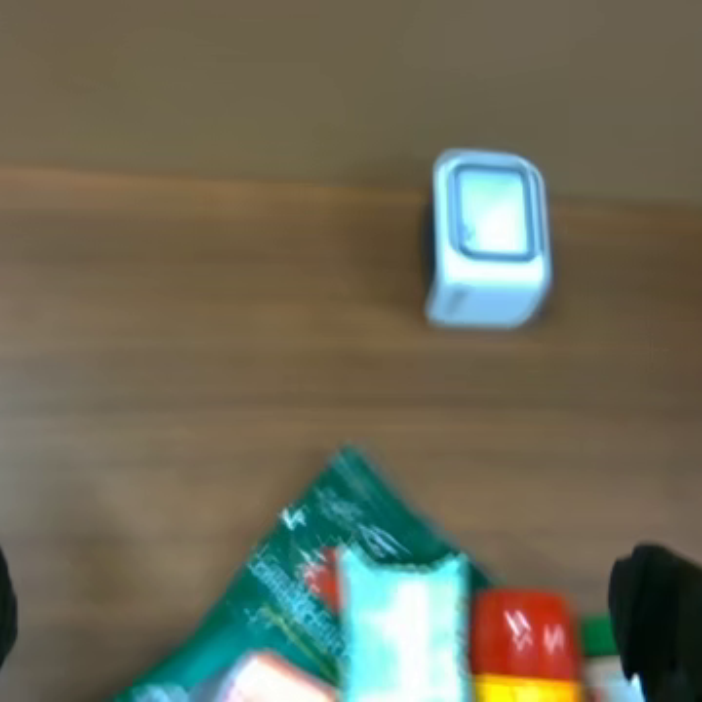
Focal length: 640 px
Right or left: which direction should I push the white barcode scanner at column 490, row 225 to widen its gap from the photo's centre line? Right.
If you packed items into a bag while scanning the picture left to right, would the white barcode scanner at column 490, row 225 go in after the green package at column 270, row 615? Yes.
